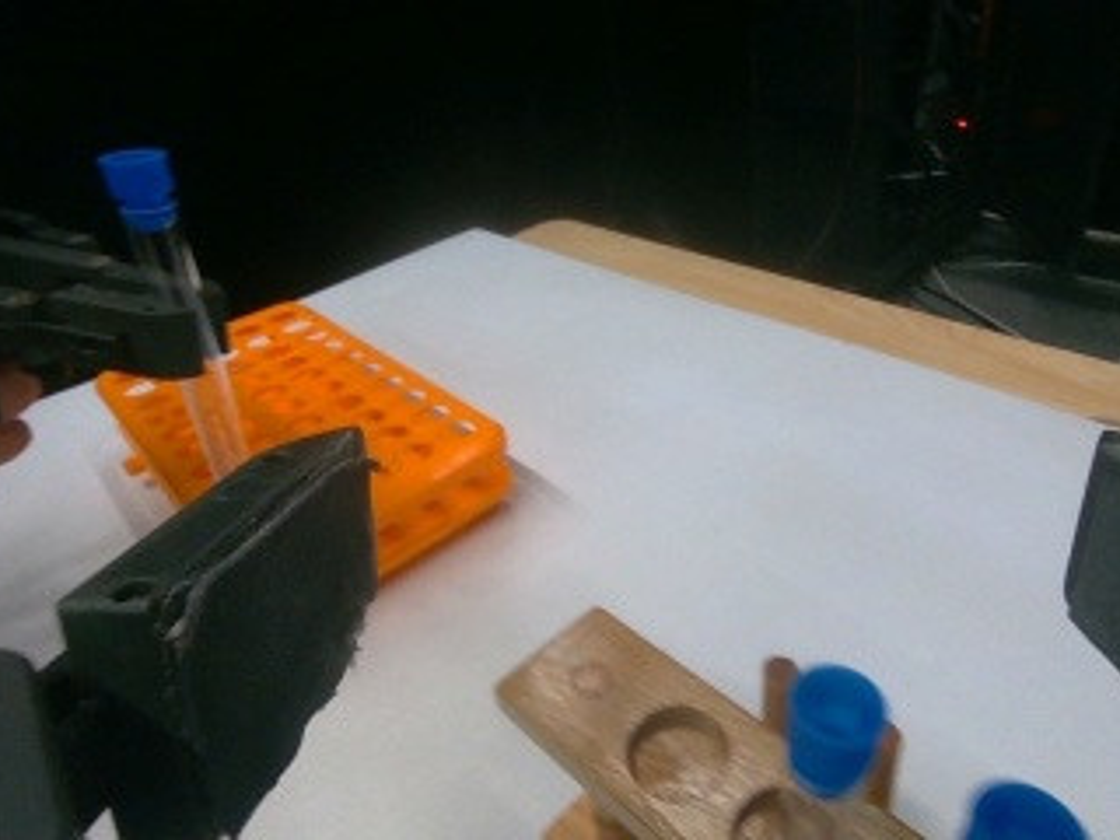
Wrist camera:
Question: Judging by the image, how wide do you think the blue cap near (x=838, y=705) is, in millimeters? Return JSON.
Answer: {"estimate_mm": 15}

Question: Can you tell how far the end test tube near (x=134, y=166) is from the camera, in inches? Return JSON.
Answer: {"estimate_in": 8.2}

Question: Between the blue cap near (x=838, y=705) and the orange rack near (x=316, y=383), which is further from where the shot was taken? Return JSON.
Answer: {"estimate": "orange rack"}

